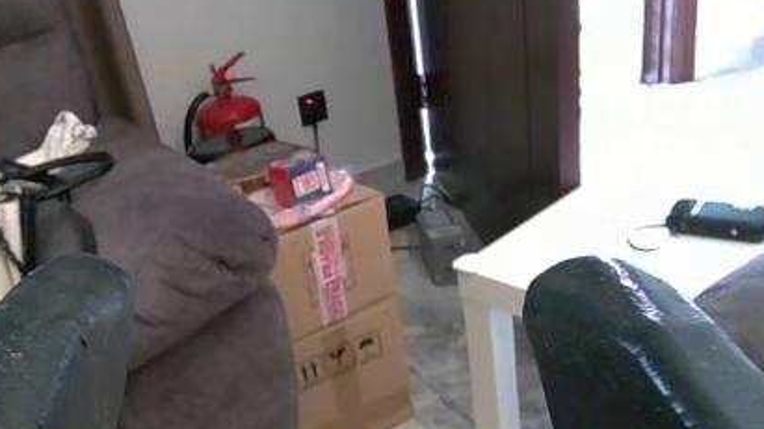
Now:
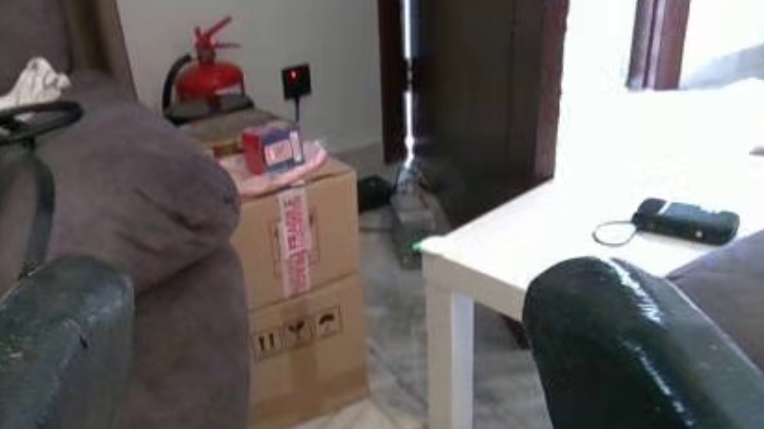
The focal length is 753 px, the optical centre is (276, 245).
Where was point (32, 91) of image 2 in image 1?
[62, 144]
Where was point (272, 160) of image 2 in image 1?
[301, 192]
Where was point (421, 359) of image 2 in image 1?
[462, 375]
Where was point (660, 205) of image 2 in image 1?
[692, 205]
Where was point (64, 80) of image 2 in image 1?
[91, 131]
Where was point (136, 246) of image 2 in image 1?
[181, 291]
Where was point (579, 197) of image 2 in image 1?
[608, 203]
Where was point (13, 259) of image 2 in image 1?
hidden
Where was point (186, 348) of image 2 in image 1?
[234, 385]
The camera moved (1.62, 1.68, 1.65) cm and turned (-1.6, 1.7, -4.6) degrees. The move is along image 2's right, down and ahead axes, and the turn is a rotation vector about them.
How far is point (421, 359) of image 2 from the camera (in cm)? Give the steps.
Match in image 1: (462, 375)
Lens distortion: small
Corrected for the turn = (462, 375) rotated by (1.6, -1.7, 4.6) degrees = (428, 366)
Shift in x = 428 - 421 = 7 px, too small to triangulate
Depth: about 137.6 cm
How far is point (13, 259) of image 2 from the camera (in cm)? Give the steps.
Match in image 1: hidden, so can't triangulate
Depth: about 78.8 cm
